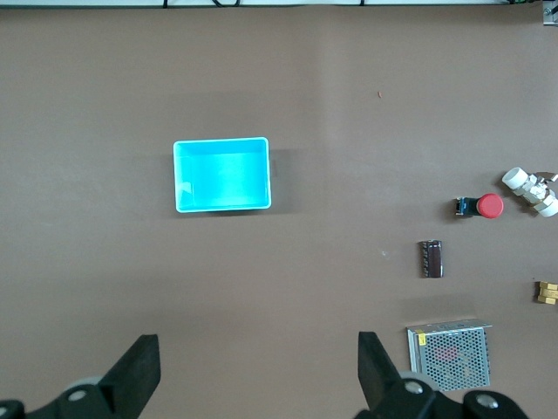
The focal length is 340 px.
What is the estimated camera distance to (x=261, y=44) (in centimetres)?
58.1

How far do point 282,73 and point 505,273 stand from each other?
520 mm

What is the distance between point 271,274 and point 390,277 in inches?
8.04

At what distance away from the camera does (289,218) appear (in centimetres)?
57.9

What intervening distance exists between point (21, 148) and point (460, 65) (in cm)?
77.4

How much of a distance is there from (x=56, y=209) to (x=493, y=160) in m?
0.760

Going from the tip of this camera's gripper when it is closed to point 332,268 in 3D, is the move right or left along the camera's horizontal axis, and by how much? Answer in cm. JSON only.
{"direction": "right", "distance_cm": 9.7}

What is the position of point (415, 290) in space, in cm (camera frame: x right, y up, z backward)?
(23.1, -13.3, -58.1)

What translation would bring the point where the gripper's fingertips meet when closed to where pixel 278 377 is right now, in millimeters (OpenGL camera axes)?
(5, -218, -410)

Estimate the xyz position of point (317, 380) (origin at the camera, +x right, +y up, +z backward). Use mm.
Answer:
(62, -285, -575)

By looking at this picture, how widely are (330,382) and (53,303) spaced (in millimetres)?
491

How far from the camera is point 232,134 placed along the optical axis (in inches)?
22.80

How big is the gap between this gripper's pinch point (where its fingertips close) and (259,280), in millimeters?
417

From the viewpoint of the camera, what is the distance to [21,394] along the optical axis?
0.566 meters

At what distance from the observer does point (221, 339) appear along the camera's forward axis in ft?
1.884

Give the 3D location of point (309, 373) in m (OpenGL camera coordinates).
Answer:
(0.047, -0.273, -0.575)

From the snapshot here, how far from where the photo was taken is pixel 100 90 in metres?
0.576

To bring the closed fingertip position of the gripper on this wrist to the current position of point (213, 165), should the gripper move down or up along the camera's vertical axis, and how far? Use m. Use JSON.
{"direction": "up", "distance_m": 0.144}

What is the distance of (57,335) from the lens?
57.0cm

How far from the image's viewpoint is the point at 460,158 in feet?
1.920

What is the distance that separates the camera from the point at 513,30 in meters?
0.588

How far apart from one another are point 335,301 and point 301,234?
0.423 feet
